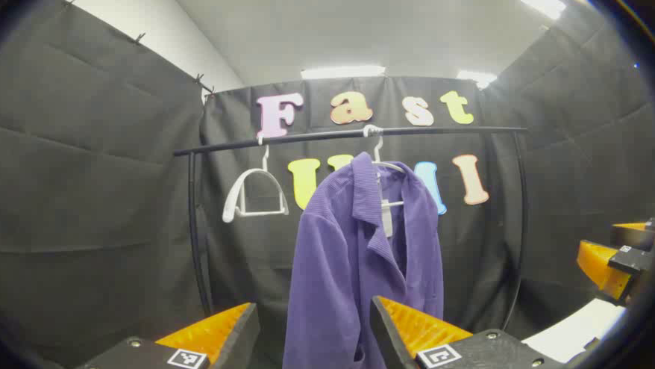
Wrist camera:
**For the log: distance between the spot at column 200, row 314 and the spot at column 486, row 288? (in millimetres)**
Estimated: 1549 mm.

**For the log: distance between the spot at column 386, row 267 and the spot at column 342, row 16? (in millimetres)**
Estimated: 2535 mm.

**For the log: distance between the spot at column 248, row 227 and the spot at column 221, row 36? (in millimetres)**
Estimated: 2446 mm.

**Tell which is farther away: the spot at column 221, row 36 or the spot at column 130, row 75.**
The spot at column 221, row 36 is the farther one.

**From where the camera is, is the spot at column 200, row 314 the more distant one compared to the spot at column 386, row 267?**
yes

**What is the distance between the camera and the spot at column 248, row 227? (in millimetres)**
1154 mm.

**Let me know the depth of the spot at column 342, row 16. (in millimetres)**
Maybe 1851 mm.

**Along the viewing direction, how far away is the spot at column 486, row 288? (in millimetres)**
Around 961 mm.

